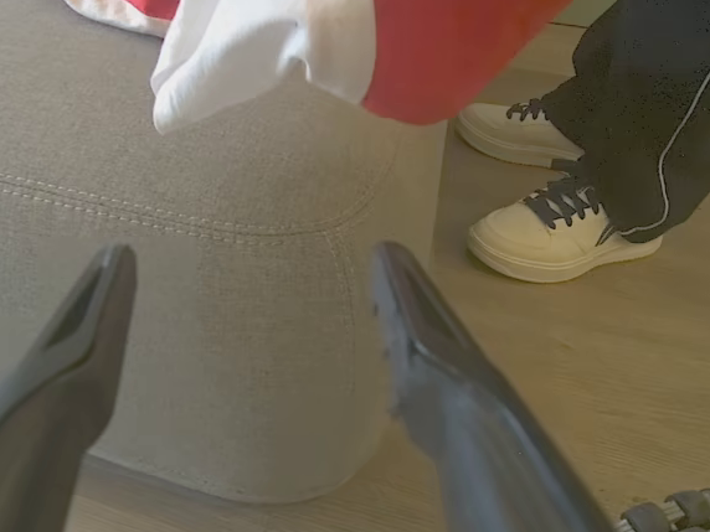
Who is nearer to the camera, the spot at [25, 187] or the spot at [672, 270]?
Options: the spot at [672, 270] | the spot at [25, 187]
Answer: the spot at [25, 187]
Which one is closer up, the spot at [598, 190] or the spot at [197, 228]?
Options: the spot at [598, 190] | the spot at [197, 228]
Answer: the spot at [197, 228]
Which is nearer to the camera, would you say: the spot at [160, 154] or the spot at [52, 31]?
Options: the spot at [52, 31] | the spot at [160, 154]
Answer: the spot at [160, 154]
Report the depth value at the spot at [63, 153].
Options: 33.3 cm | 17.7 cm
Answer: 33.3 cm
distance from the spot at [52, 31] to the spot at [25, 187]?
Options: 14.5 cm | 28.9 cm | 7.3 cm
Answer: 14.5 cm
